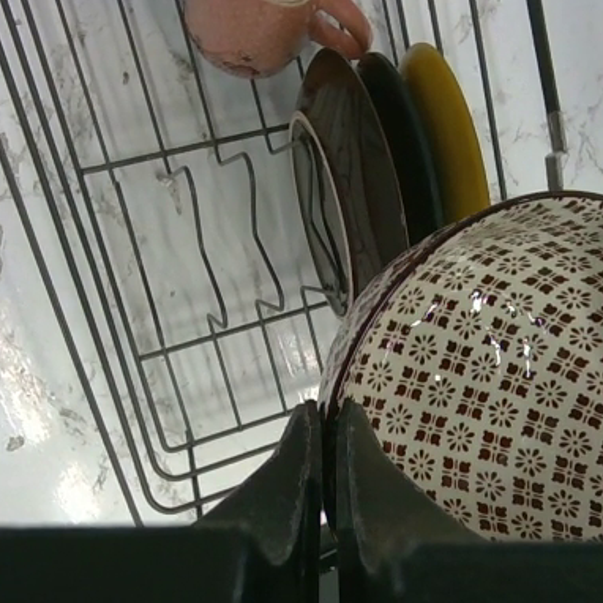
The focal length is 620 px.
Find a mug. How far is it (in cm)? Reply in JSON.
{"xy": [254, 10], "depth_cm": 27.3}
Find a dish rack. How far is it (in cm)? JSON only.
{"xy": [146, 160], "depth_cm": 36.2}
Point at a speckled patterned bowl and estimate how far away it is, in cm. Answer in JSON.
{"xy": [507, 384], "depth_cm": 19.5}
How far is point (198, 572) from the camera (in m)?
0.033
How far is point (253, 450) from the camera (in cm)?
41.4
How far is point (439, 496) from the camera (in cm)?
19.1
